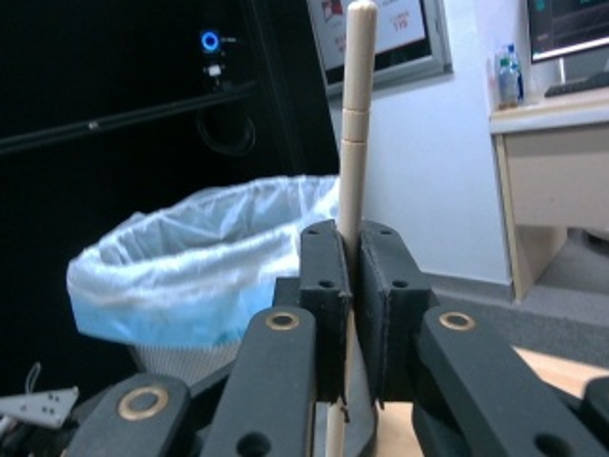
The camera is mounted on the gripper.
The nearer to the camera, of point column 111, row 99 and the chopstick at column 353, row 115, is the chopstick at column 353, row 115.
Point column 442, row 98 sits 1.5 metres from the camera.
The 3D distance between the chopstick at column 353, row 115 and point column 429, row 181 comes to 1.7 metres.
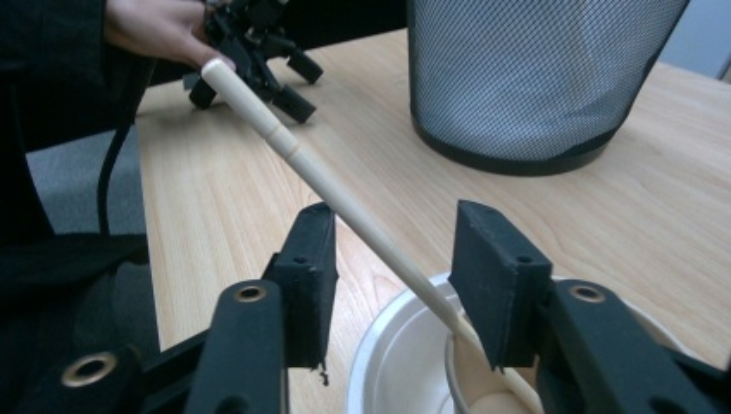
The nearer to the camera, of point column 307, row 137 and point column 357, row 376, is point column 357, row 376.
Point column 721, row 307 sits 0.2 metres from the camera.
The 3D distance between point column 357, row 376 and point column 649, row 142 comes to 0.3 metres.
